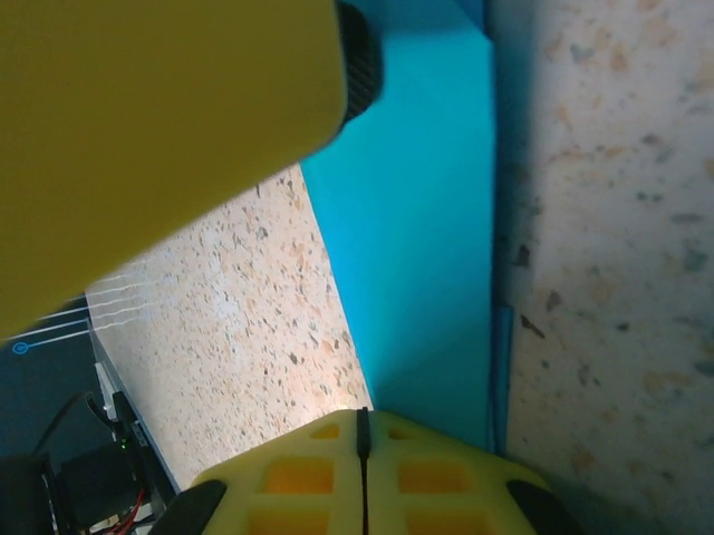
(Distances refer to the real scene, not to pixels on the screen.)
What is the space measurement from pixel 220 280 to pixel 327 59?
133 millimetres

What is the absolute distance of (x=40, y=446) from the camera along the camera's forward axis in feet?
1.273

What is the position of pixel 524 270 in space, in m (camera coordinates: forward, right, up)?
(0.061, 0.023, 0.000)

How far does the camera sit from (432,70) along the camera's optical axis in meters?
0.061

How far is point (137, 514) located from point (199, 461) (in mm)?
213

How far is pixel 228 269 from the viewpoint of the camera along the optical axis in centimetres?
15.0

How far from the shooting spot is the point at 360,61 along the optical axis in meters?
0.067

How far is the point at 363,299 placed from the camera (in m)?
0.087

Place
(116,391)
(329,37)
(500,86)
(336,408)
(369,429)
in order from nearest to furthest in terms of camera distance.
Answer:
(329,37) < (500,86) < (369,429) < (336,408) < (116,391)

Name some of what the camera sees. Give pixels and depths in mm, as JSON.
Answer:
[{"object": "speckled table", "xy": [614, 279], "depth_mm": 52}, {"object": "teal paper", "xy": [418, 223], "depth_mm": 70}]

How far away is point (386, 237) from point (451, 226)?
1.5 centimetres

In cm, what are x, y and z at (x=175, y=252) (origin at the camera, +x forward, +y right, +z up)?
(19.6, -8.3, 0.9)

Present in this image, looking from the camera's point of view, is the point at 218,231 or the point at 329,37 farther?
the point at 218,231

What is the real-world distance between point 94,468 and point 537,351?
45.1 centimetres

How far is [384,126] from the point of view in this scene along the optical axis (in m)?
0.070

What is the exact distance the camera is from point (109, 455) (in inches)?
15.82

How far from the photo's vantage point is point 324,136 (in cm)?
3.9

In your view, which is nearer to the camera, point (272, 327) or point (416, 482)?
point (416, 482)
